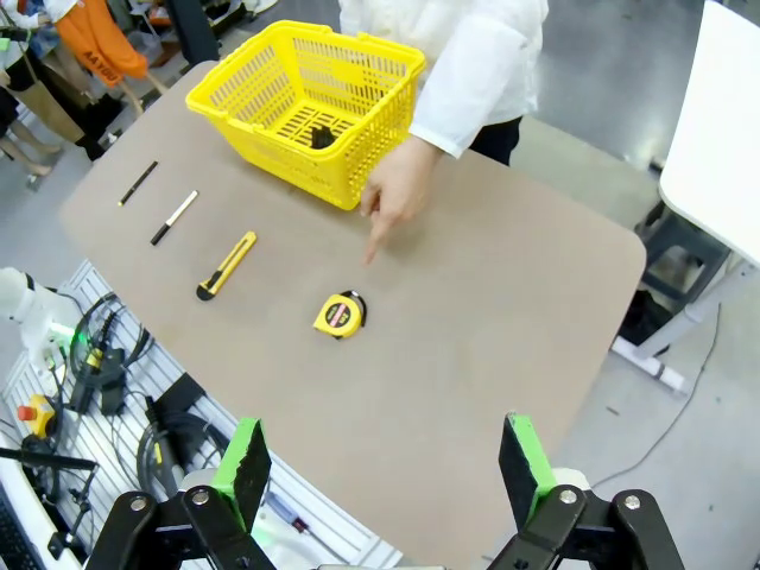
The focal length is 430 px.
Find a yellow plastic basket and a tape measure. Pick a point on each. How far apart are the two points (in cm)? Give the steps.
Yellow plastic basket: at (299, 77), depth: about 79.4 cm
Tape measure: at (341, 317), depth: about 61.6 cm
Difference across the image: about 48.7 cm
Depth difference = 79.4 - 61.6 = 17.8 cm
Straight-line distance = sqrt(difference across the image^2 + depth difference^2) = sqrt(48.7^2 + 17.8^2) = 51.9 cm
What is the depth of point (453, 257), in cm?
65.2
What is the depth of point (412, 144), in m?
0.538
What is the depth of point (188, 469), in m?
0.719
